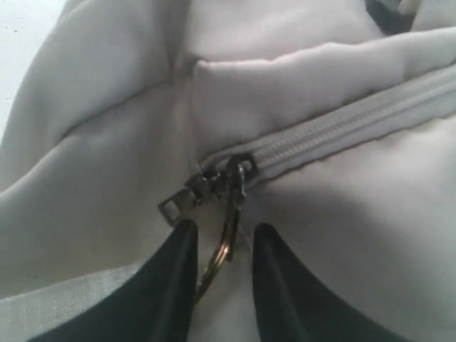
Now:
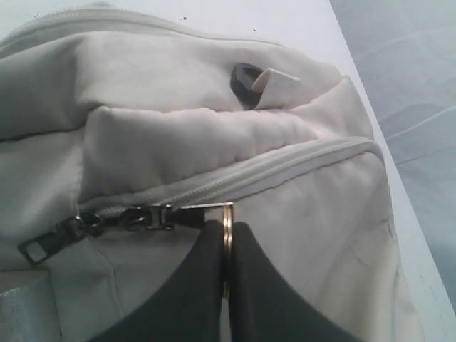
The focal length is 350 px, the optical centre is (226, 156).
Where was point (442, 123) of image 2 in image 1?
out of view
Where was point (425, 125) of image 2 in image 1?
out of view
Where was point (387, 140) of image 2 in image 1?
out of view
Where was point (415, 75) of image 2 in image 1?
out of view
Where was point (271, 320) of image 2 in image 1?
on the gripper
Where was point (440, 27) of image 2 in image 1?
out of view
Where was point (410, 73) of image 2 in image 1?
out of view
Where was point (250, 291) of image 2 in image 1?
on the gripper
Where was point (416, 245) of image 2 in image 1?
out of view
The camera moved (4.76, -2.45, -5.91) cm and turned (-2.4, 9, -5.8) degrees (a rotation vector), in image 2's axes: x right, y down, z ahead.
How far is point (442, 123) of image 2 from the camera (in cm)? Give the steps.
Same point in image 1: out of view, so can't triangulate
Depth by eye ≈ 53.0 cm
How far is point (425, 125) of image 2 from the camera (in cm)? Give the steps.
Same point in image 1: out of view, so can't triangulate
Depth by eye ≈ 55.2 cm
